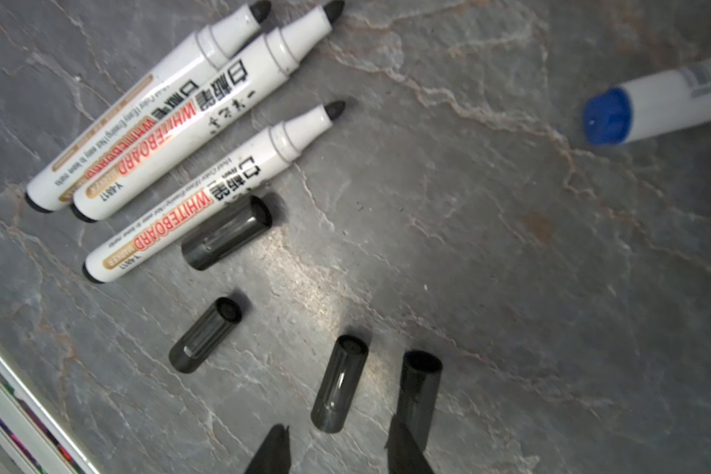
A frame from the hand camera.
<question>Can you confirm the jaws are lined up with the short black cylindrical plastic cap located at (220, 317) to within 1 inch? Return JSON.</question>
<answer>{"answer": false}</answer>
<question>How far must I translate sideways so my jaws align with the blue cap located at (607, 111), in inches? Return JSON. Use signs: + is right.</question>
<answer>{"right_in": 2.8}</answer>
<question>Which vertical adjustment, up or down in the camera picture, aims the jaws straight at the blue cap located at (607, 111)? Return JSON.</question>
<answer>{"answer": "up"}</answer>
